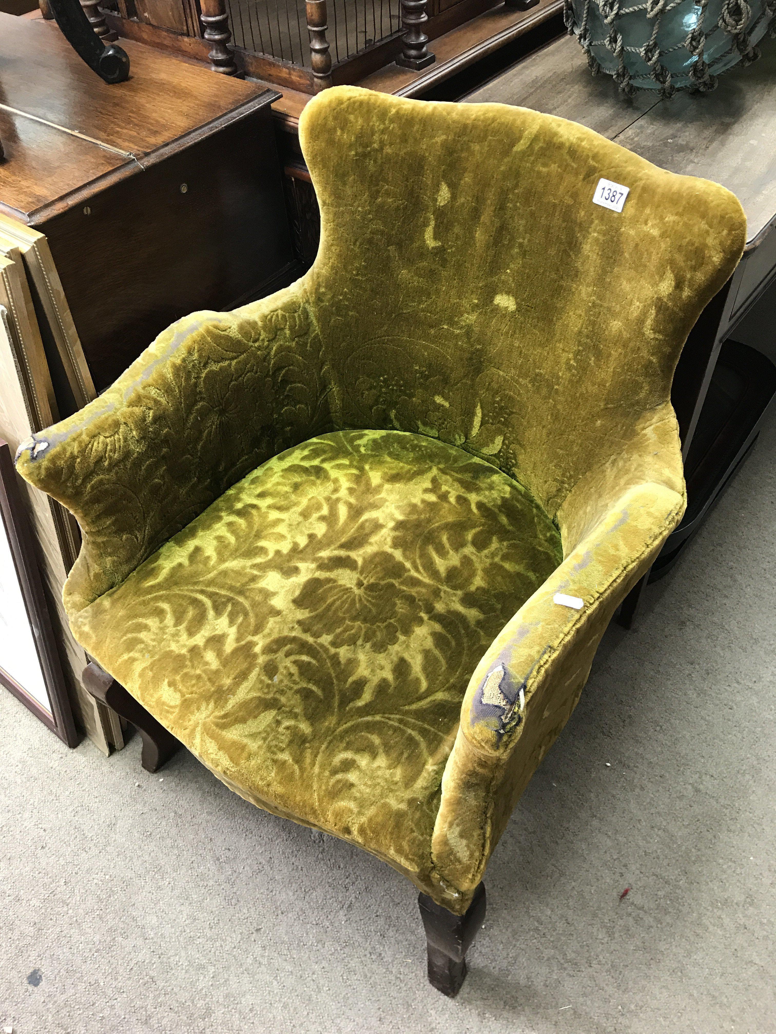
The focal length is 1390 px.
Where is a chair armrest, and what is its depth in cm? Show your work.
Position in the image: (537, 685)
Edges: (441, 902), (652, 483)
Size in the image = sqrt((652 - 441)^2 + (902 - 483)^2) = 469 px
Physical size: about 44.8 cm
Depth = focal length * physical size / size in the image = 1390 * 44.8 / 469 = 132.8 cm
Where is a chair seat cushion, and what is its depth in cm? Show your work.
Position in the image: (330, 629)
Edges: (189, 749), (512, 480)
Size in the image = sqrt((512 - 189)^2 + (749 - 480)^2) = 420 px
Physical size: about 45.8 cm
Depth = focal length * physical size / size in the image = 1390 * 45.8 / 420 = 151.6 cm
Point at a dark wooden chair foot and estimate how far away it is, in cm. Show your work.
Position in the image: (133, 715)
Edges: (87, 665), (169, 759)
Size in the image = sqrt((169 - 87)^2 + (759 - 665)^2) = 125 px
Physical size: about 15.1 cm
Depth = focal length * physical size / size in the image = 1390 * 15.1 / 125 = 167.9 cm
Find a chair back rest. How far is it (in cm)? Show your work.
Position in the image: (505, 276)
Edges: (316, 189), (676, 354)
Size in the image = sqrt((676 - 316)^2 + (354 - 189)^2) = 396 px
Physical size: about 43.9 cm
Depth = focal length * physical size / size in the image = 1390 * 43.9 / 396 = 154.1 cm
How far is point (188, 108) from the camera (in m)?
1.677
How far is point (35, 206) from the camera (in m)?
1.517
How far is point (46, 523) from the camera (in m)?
1.671
